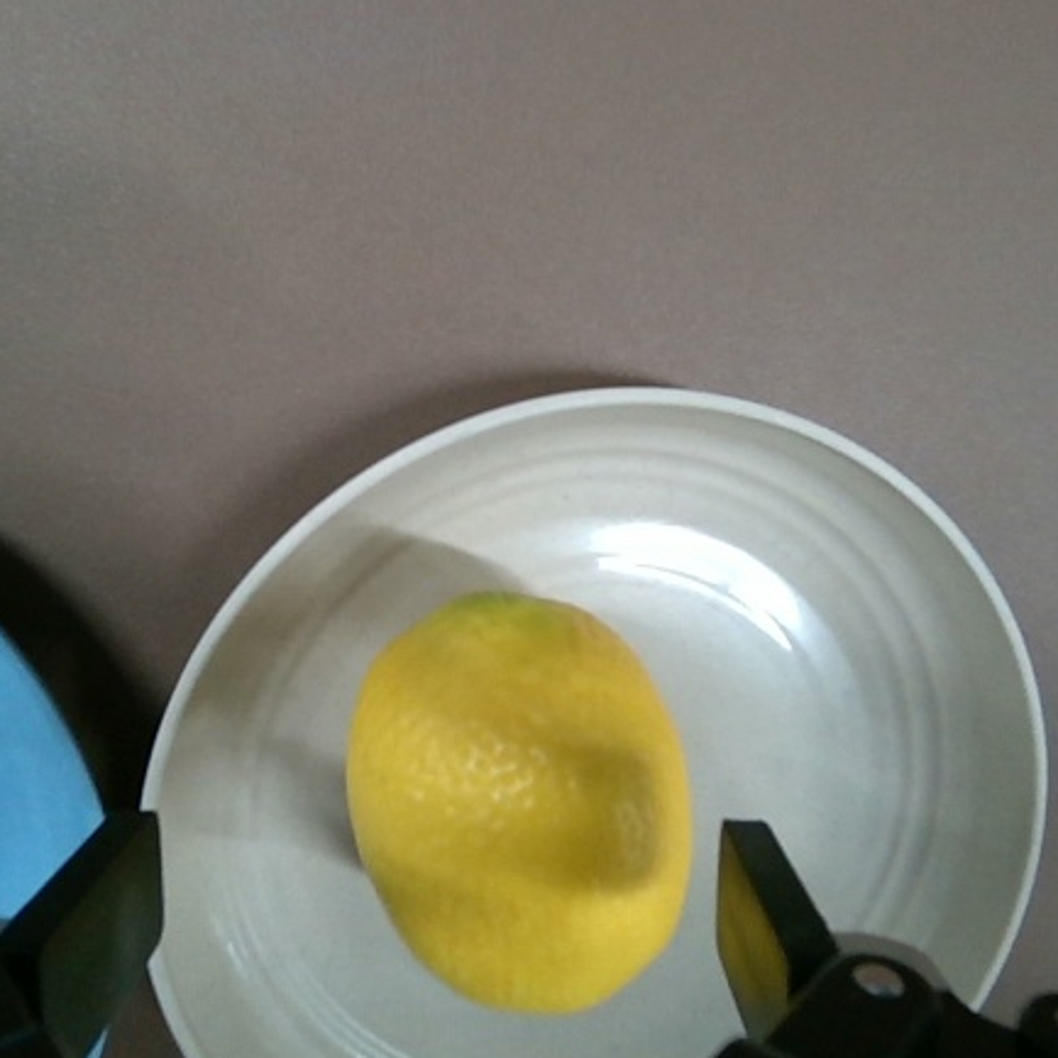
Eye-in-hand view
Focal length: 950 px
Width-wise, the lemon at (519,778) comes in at 6cm.
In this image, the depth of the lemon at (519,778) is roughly 15cm.
